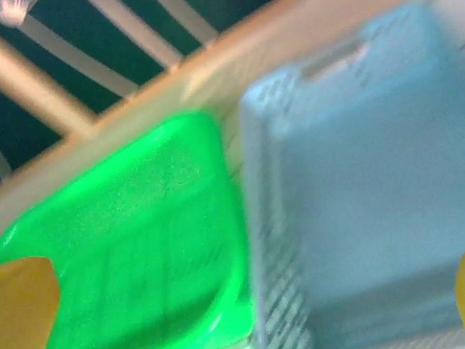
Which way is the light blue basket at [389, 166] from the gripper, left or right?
right
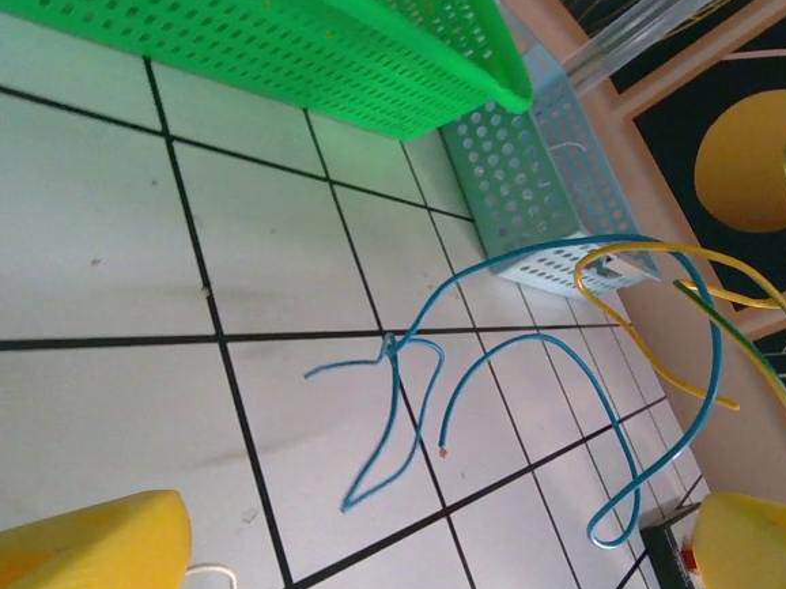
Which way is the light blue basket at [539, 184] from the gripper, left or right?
right
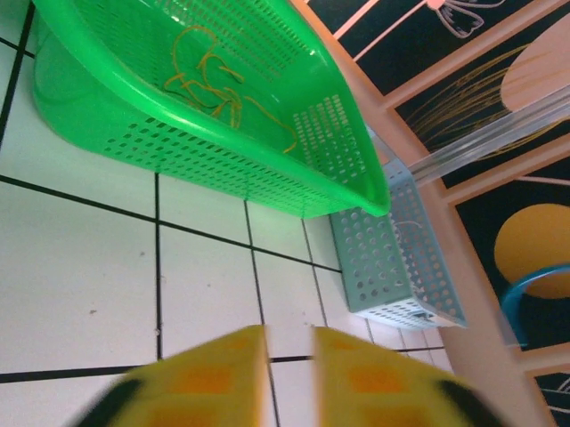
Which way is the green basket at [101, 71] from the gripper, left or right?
left
